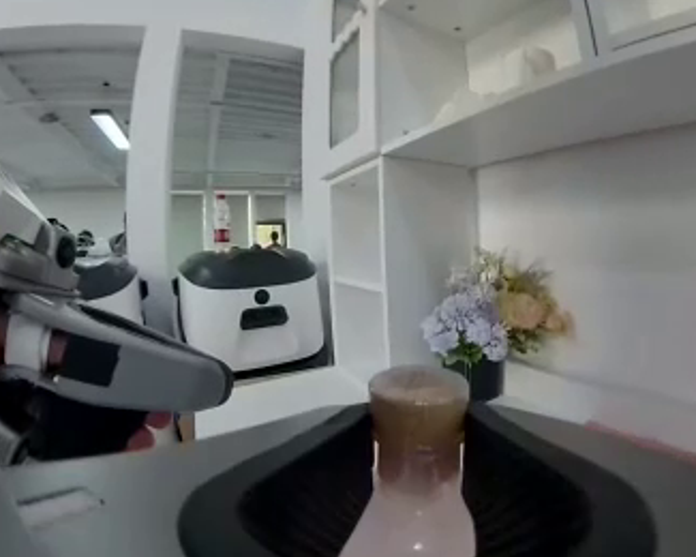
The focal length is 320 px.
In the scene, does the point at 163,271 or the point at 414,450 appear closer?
the point at 414,450

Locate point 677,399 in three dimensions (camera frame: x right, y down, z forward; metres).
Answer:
(0.466, 0.196, 0.307)

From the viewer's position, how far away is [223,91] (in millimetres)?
2562

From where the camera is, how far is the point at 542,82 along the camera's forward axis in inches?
9.85

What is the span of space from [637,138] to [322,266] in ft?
4.497

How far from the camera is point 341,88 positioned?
678 mm

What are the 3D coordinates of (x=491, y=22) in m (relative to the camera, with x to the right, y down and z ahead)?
(0.275, -0.543, 0.515)

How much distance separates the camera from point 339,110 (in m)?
0.695

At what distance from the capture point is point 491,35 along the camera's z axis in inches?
21.05

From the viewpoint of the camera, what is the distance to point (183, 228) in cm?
485.5

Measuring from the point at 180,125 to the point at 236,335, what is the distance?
10.315 ft

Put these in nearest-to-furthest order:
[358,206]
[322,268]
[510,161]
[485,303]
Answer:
[485,303] → [510,161] → [358,206] → [322,268]

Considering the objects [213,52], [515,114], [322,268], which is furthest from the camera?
[213,52]

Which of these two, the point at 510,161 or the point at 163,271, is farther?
the point at 163,271

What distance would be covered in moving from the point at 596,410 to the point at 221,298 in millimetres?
1080

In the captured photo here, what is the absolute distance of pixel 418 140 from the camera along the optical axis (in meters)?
0.470

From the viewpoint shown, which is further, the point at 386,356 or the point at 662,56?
the point at 386,356

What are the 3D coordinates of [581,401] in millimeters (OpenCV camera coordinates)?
(389, 225, 448)

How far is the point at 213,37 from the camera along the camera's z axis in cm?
163.5

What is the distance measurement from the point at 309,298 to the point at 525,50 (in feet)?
3.473

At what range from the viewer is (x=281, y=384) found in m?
0.793

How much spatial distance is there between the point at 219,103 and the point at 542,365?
3280 mm

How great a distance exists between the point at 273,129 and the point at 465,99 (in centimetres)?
358.1
